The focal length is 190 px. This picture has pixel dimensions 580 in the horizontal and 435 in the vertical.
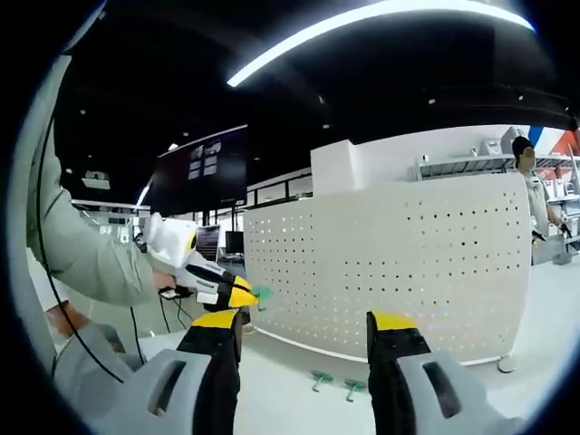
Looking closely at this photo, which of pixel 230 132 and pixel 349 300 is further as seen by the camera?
pixel 230 132

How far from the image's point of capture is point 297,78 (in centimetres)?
181.7

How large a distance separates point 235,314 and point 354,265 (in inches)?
11.78

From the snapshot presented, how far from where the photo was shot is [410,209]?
30.1cm

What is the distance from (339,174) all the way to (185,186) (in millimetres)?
2452

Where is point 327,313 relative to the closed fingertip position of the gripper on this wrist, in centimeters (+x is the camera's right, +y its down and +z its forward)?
(5.0, 14.2, 25.9)

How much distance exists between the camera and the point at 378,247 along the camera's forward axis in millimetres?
333

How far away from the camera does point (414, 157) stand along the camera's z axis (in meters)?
2.33

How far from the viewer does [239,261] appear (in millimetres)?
2499

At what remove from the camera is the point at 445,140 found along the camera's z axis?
2.00 metres

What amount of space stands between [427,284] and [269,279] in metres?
0.38

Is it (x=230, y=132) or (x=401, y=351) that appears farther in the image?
(x=230, y=132)

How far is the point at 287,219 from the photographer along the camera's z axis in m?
0.46

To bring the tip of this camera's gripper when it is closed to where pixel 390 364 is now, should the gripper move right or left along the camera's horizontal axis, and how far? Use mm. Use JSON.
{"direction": "right", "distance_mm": 23}

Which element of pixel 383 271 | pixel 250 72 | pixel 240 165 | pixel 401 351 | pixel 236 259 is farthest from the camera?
pixel 236 259

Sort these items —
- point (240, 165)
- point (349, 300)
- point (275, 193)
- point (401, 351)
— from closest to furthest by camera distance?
point (401, 351), point (349, 300), point (240, 165), point (275, 193)

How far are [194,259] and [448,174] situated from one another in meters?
2.92

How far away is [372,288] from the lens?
339 mm

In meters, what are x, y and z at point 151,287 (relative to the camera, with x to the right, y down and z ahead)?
(-0.208, 0.091, 0.199)

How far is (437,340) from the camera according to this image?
9.57 inches

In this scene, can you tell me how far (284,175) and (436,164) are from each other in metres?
3.26

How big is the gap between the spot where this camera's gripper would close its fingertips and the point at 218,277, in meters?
0.19

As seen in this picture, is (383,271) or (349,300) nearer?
(383,271)

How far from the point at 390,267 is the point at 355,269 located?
69 mm

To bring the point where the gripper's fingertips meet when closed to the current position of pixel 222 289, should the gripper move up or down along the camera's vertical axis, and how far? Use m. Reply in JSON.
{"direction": "down", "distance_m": 0.040}

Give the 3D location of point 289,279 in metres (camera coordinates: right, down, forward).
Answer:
(-0.025, 0.137, 0.451)

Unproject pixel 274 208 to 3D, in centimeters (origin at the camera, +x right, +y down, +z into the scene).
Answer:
(-6.6, -3.6, 48.8)
